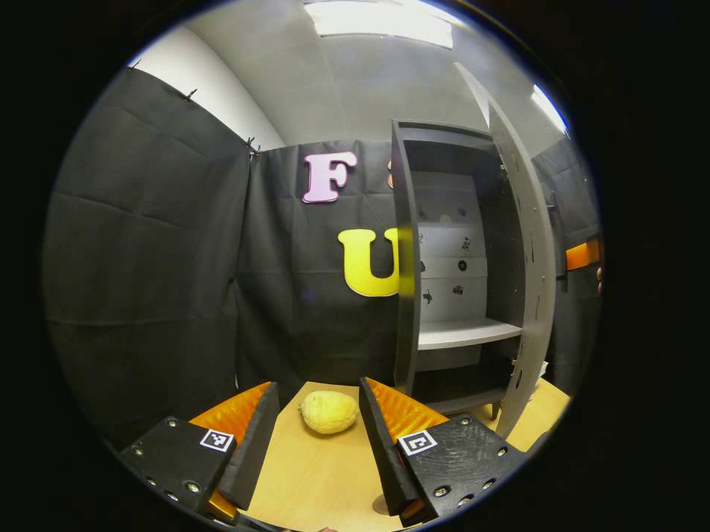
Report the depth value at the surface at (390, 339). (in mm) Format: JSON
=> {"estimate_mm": 897}
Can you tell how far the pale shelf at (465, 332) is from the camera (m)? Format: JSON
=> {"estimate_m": 0.537}
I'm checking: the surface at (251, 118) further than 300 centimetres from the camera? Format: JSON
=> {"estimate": false}
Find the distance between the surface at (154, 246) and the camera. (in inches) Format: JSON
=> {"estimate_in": 24.3}
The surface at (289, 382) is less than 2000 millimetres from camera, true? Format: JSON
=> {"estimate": true}
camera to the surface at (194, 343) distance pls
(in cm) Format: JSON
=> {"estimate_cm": 74.4}
